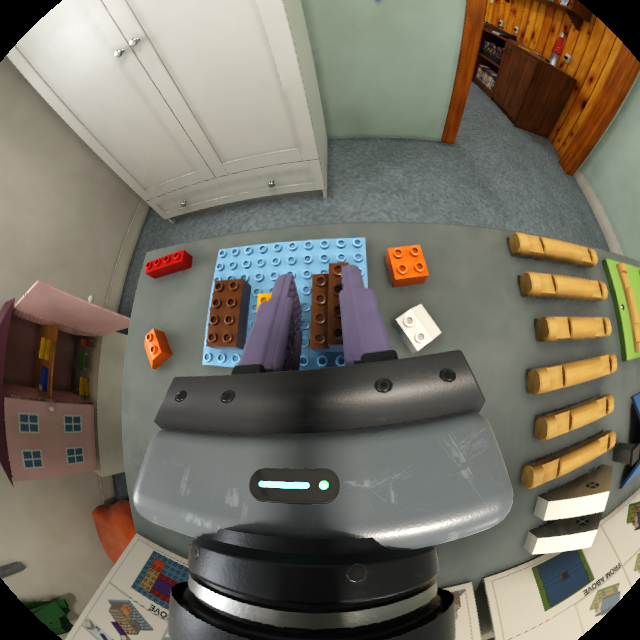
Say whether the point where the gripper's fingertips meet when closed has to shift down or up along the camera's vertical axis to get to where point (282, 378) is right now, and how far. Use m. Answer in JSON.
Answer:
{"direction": "down", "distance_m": 0.036}

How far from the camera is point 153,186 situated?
96.0cm

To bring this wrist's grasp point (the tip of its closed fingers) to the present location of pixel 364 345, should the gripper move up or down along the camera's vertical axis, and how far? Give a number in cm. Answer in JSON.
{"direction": "down", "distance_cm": 2.8}

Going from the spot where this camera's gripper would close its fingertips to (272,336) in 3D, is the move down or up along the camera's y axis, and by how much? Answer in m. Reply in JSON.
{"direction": "down", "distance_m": 0.026}

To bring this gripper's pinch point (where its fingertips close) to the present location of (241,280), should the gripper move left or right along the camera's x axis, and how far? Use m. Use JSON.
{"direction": "left", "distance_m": 0.072}

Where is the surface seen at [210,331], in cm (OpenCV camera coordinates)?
(-9.9, 1.0, 21.0)

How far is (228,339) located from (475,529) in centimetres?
20.8

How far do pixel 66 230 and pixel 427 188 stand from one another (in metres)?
2.01

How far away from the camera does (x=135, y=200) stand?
127.6 centimetres

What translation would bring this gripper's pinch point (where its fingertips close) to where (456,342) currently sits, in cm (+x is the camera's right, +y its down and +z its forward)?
(12.4, 4.0, 4.9)

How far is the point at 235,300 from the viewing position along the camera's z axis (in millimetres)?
209

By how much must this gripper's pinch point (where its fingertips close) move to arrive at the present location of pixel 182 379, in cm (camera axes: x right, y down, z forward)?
(-4.7, 3.9, -7.9)

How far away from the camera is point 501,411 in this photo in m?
0.18

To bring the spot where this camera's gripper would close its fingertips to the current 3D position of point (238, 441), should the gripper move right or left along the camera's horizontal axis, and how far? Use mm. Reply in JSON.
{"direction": "left", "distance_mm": 20}

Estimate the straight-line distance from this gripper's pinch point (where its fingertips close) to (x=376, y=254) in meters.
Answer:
0.11

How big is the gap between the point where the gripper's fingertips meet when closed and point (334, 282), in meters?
0.03

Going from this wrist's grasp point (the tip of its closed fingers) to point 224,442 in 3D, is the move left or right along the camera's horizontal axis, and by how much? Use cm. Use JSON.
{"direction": "left", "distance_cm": 2.4}

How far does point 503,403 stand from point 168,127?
1.24 metres

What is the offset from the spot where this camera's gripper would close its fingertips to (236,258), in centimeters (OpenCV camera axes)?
(-8.9, -4.6, 9.6)

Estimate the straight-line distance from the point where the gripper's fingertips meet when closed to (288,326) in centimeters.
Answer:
5.2
